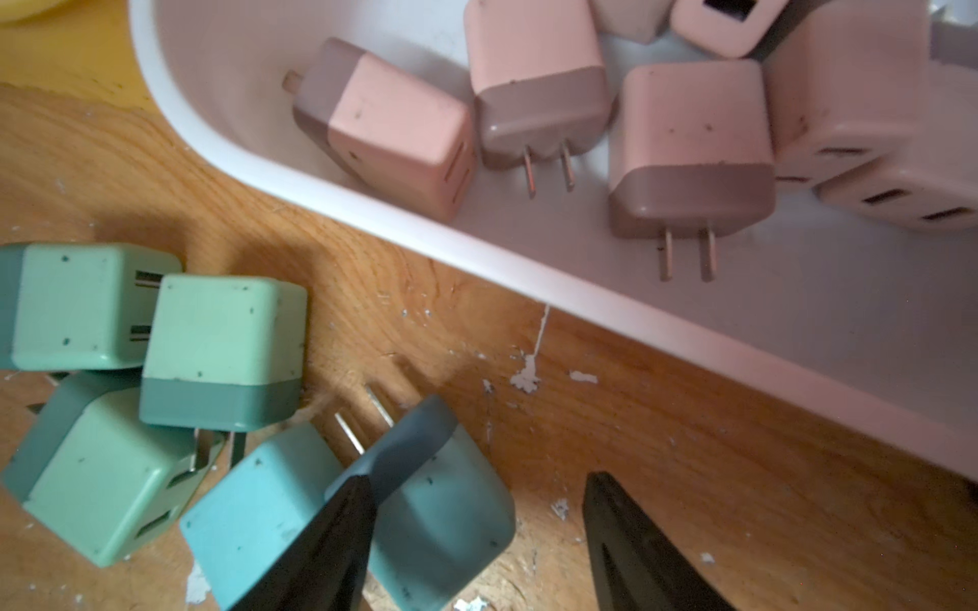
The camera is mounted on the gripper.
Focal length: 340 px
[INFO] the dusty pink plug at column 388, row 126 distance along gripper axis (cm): 3.8
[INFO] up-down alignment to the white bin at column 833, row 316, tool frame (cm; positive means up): 2.9
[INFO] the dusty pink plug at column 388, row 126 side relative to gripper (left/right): left
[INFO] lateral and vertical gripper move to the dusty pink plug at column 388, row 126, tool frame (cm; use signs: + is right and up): -2.5, 8.5
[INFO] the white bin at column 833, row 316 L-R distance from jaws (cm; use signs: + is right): 12.3
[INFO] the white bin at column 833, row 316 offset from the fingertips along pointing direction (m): 0.042
